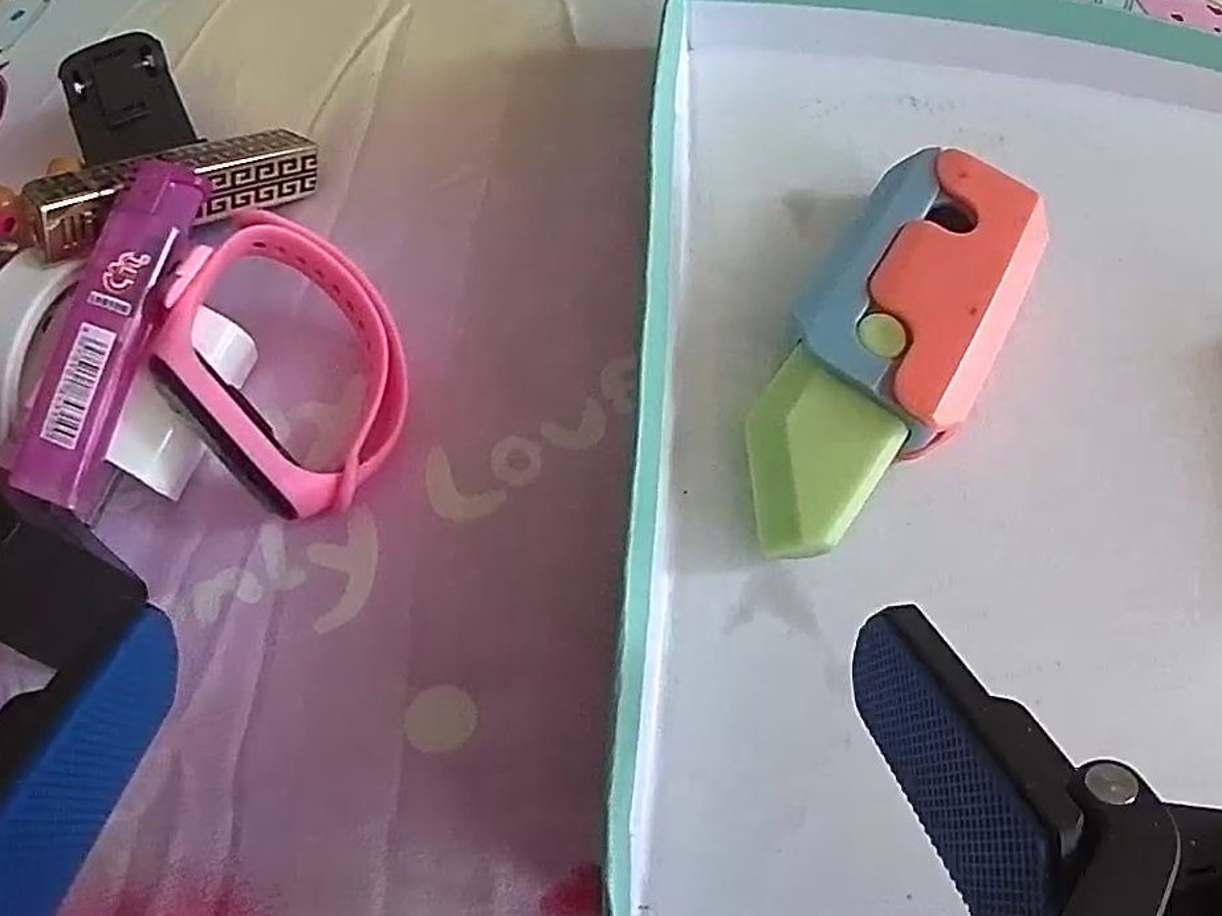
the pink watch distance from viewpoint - 0.155 metres.
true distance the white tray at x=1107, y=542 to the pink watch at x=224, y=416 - 0.187 metres.
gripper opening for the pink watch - 0.061 metres.
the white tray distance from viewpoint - 0.137 metres.
